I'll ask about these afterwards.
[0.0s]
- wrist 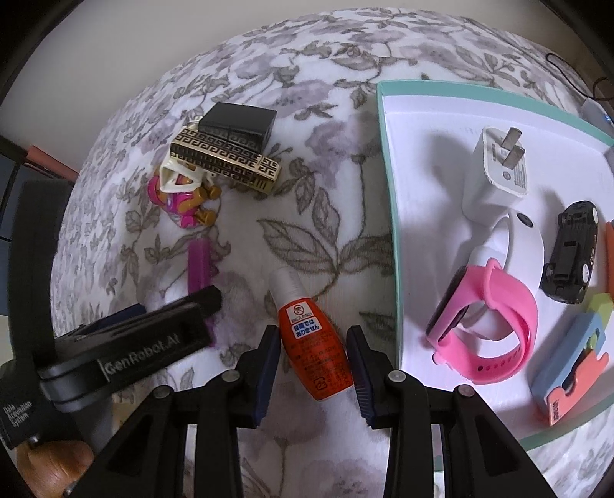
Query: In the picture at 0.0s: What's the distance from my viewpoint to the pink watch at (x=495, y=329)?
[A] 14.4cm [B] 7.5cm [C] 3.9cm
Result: B
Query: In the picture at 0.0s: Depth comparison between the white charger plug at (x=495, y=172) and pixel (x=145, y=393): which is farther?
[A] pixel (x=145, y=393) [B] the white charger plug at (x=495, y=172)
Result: A
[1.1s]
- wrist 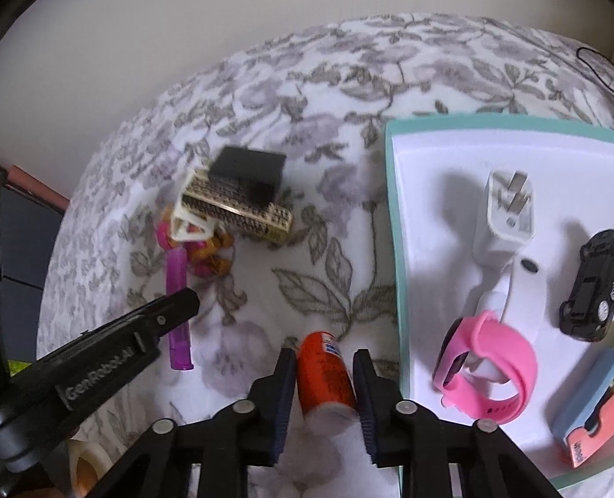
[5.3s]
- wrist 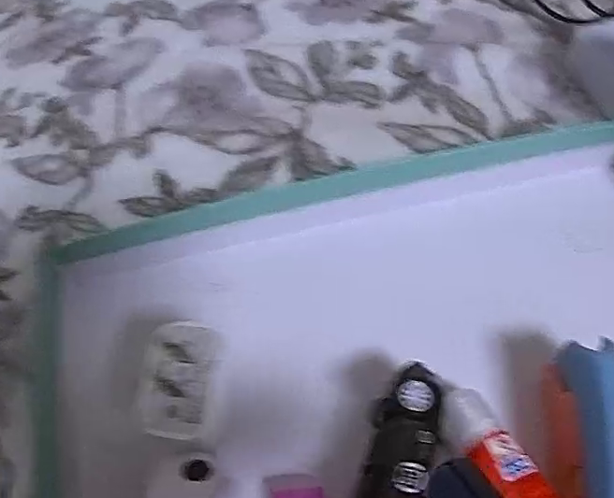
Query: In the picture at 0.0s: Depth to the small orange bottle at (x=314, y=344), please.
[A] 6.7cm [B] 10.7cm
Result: B
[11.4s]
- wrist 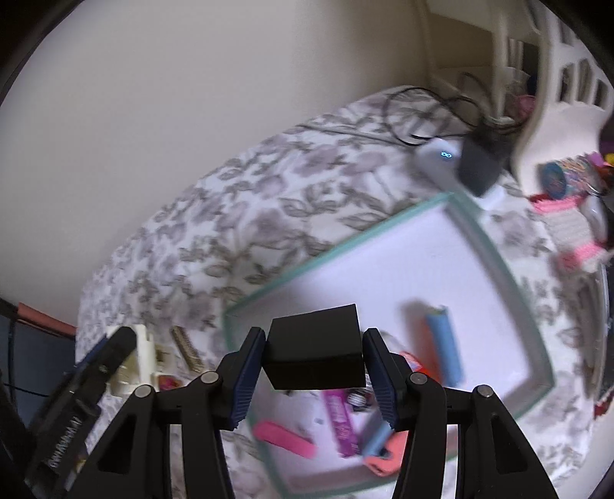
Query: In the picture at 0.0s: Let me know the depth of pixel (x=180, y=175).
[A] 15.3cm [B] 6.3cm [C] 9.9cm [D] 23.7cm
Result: A
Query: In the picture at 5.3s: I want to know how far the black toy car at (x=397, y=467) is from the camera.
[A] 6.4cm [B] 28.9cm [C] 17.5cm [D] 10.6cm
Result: C
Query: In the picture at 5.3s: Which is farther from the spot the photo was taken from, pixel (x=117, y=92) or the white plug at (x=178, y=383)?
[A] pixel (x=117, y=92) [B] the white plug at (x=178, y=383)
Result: A
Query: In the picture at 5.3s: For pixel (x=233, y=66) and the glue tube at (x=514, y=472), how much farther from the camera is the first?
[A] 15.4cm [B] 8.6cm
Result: A
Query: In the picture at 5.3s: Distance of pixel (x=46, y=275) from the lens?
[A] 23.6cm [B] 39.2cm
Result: A
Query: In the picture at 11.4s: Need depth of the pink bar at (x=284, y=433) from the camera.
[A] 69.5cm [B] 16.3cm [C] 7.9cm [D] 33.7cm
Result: B
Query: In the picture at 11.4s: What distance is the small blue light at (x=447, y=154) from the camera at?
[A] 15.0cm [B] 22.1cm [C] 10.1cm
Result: B
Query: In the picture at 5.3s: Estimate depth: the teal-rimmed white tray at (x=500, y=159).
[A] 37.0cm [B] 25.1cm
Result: B
